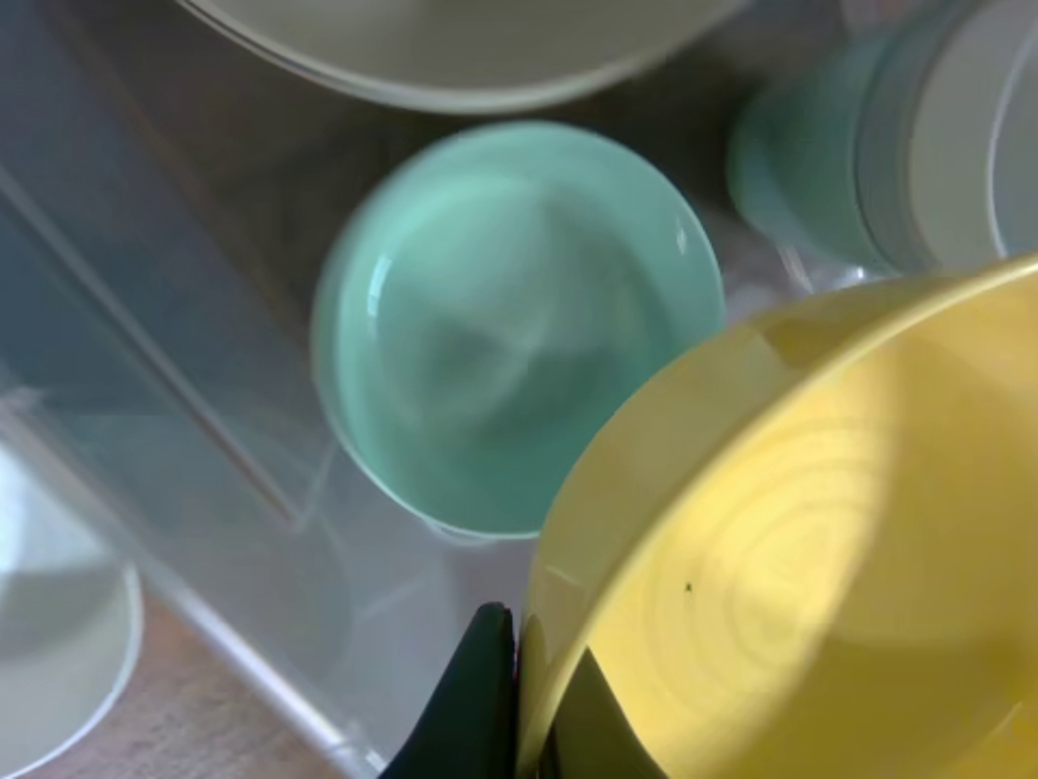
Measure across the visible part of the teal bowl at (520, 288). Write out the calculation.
Actual span ≈ 10.7 cm
Edge pixels: (362, 466), (638, 159)
Apparent span = √((638 - 362)² + (466 - 159)²) = 413 px
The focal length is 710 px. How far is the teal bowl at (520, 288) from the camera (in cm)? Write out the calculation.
Depth = focal length × actual span / apparent span = 710 × 10.7 / 413 = 18.4 cm
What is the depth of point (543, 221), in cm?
19.2
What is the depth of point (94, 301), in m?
0.223
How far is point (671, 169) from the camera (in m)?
0.255
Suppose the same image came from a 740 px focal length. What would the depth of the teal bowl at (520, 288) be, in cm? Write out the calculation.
Depth = focal length × actual span / apparent span = 740 × 10.7 / 413 = 19.2 cm
